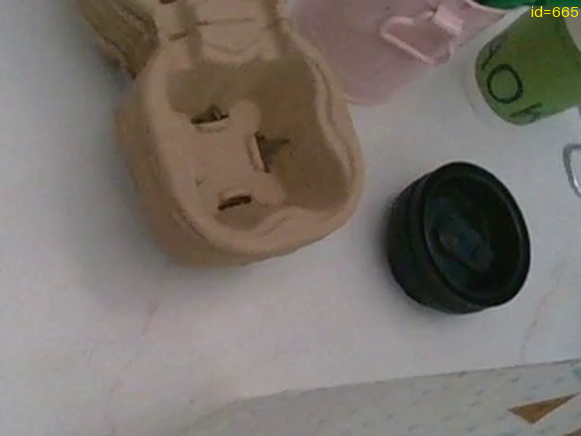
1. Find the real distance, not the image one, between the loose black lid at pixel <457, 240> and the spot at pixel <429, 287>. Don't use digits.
five centimetres
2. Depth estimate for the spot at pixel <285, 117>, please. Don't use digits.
thirty-seven centimetres
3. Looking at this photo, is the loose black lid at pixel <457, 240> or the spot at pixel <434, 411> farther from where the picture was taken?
the loose black lid at pixel <457, 240>
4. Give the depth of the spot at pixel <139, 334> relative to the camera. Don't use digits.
thirty-six centimetres
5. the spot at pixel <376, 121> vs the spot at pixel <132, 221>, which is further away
the spot at pixel <376, 121>
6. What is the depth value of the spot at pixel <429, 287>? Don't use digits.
forty-three centimetres
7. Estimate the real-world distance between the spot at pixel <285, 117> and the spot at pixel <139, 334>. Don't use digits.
thirteen centimetres
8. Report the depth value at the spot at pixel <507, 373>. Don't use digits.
twenty-two centimetres
